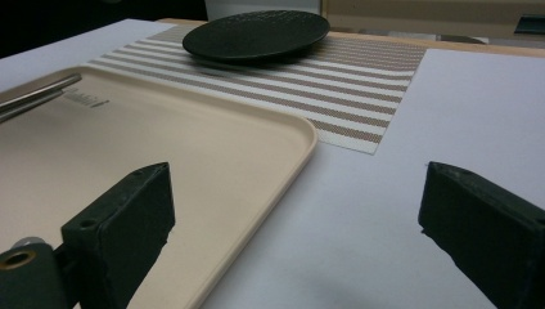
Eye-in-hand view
excess range of the round black textured plate at (x=256, y=34) relative to the beige tray at (x=147, y=148)	7.4in
the spot at pixel (x=334, y=94) camera depth	11.1in
the spot at pixel (x=142, y=94) z distance from camera	12.5in
